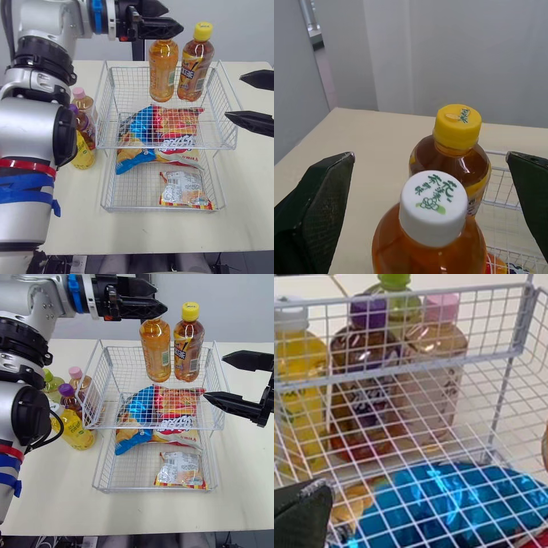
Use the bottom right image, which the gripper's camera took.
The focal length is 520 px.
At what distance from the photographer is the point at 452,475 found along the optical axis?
0.330 m

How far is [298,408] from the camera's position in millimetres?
386

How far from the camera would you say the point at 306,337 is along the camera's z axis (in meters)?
0.359

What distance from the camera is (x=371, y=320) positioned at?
0.399m

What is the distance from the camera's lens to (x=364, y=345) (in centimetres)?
39.8

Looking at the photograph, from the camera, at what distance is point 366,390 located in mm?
403

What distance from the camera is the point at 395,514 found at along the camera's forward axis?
0.310 metres

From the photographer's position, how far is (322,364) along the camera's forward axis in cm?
38.3
